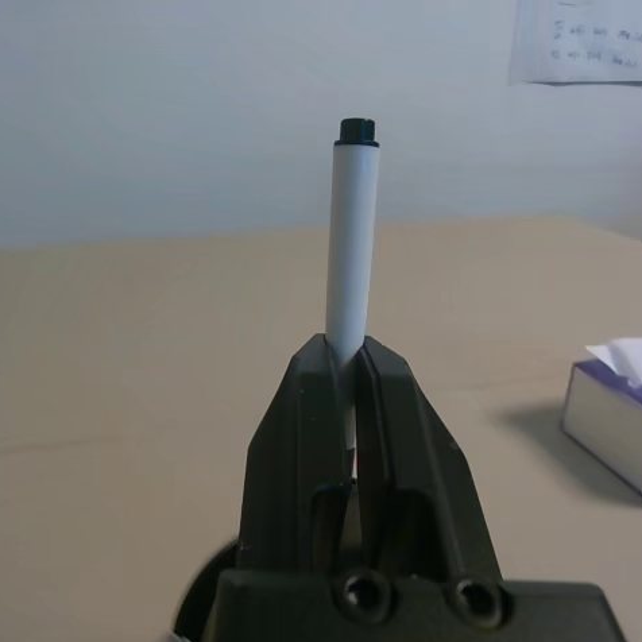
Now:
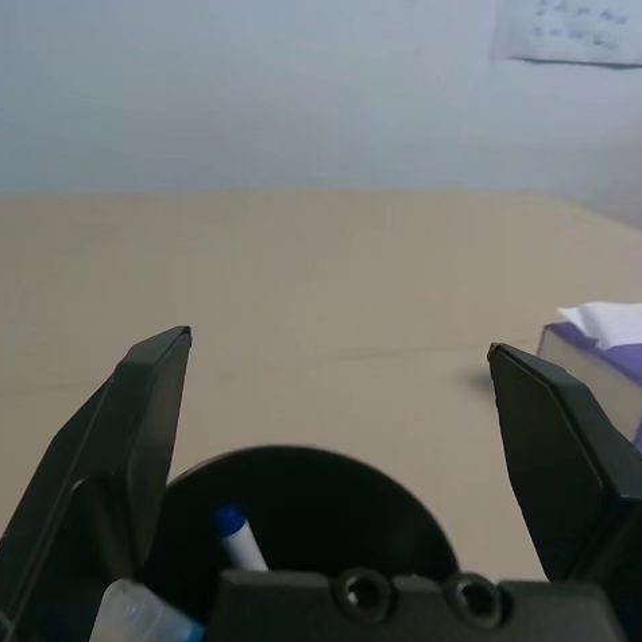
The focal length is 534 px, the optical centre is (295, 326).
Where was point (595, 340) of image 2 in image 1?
[626, 378]
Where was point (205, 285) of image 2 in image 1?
[235, 325]
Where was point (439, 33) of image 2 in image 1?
[456, 62]
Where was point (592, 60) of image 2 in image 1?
[613, 78]
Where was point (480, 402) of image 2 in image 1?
[518, 442]
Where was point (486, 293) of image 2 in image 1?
[514, 324]
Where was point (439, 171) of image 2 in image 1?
[462, 196]
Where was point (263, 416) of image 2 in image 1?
hidden
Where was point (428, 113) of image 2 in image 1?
[448, 140]
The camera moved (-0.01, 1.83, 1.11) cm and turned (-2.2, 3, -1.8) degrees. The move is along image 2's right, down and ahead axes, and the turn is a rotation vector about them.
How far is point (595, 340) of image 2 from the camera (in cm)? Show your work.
Same point in image 1: (626, 378)
Lens distortion: small
Corrected for the turn = (626, 378) rotated by (2.2, -3, 1.8) degrees = (586, 366)
Parallax in y = 366 − 340 = 26 px
Pixels from centre = 366 − 326 = 40 px
Depth = (focal length × move down − pixels from centre × move ahead) / parallax = (534 × 1.83 − 40 × 1.11) / 26 = (977.22 − 44.4) / 26 = 932.82 / 26 = 35.9 cm
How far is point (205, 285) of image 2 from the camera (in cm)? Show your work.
Same point in image 1: (235, 325)
Lens distortion: small
Corrected for the turn = (235, 325) rotated by (2.2, -3, 1.8) degrees = (207, 302)
Parallax in y = 302 − 285 = 17 px
Pixels from centre = 302 − 326 = -24 px
Depth = (focal length × move down − pixels from centre × move ahead) / parallax = (534 × 1.83 − (-24) × 1.11) / 17 = (977.22 − (-26.64)) / 17 = 1003.86 / 17 = 59.1 cm
